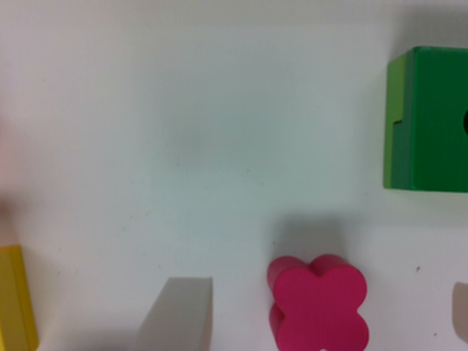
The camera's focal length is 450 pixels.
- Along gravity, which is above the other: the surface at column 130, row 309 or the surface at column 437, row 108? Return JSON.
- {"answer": "surface at column 437, row 108"}
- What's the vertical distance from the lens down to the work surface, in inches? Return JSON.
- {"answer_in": 8.4}
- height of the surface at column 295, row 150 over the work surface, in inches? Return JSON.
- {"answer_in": 0.0}
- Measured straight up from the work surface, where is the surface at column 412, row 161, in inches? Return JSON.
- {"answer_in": 1.1}
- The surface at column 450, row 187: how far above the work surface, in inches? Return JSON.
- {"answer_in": 1.1}
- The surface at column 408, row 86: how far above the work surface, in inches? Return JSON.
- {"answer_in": 0.9}
